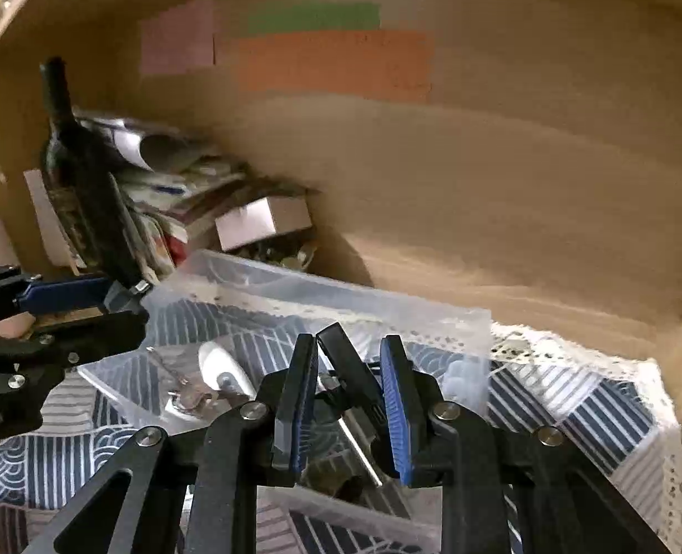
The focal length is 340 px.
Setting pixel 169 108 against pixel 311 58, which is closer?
pixel 311 58

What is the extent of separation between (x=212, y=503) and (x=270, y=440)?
0.086ft

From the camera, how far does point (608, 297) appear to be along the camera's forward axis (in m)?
0.26

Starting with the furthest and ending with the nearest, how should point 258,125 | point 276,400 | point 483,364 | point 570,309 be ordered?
point 258,125 → point 570,309 → point 483,364 → point 276,400

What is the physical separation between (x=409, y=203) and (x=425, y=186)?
24mm

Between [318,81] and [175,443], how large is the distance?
30.4cm

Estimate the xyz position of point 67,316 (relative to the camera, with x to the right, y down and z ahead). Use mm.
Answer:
(-150, 23, 143)

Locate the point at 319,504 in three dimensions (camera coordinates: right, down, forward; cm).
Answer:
(-1.0, 10.5, 13.3)

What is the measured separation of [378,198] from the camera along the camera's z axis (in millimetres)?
323

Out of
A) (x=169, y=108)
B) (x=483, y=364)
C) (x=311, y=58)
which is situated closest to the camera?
(x=483, y=364)

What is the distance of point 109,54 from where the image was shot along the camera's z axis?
1.132ft

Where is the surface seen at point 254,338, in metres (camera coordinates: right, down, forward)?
(-0.081, 0.057, 0.311)

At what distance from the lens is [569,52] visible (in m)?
0.17

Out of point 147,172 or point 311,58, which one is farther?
point 147,172

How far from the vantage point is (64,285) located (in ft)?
0.45

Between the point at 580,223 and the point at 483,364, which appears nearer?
the point at 483,364

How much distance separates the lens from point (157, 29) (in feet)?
0.99

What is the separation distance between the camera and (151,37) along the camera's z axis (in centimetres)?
31.0

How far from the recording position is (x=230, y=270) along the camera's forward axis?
30.3cm

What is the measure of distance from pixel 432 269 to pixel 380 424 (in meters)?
0.24

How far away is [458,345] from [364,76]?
252 mm

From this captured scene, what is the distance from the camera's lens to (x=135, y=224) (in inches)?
12.74

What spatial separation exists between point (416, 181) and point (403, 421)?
0.842ft
